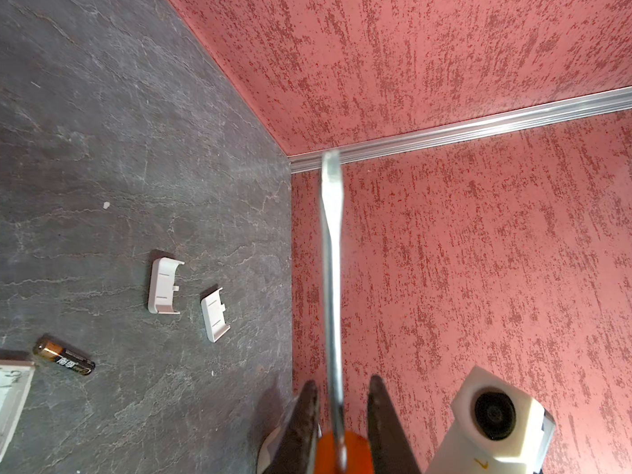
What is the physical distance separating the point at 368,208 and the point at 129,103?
54.2cm

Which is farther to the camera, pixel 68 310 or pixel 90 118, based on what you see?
pixel 90 118

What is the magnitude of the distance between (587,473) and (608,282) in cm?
32.9

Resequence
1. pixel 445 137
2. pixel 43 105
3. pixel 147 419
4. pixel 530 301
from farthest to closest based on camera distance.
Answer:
pixel 445 137, pixel 530 301, pixel 147 419, pixel 43 105

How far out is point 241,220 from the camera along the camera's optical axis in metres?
0.527

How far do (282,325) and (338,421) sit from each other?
0.571 meters

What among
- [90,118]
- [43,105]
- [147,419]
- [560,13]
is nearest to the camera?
[43,105]

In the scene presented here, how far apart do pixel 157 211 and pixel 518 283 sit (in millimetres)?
672

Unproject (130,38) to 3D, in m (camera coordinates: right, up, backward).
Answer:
(-0.202, 0.204, -0.341)

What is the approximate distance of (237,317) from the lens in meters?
0.483

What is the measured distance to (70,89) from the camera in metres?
0.276

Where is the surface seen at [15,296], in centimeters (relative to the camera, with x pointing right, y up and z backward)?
(-20.5, -3.7, -22.9)

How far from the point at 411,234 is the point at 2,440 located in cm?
66.5

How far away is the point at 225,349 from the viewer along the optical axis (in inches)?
17.60

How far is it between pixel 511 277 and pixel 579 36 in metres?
0.436

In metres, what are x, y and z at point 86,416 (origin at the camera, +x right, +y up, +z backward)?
(-0.182, -0.133, -0.265)

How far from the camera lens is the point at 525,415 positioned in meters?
0.136

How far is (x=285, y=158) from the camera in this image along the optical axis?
2.446 ft

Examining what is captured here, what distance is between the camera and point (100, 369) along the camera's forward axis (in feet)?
0.915

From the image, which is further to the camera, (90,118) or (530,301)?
(530,301)

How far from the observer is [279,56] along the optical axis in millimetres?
518

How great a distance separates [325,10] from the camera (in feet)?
1.443

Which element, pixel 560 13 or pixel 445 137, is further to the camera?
pixel 445 137
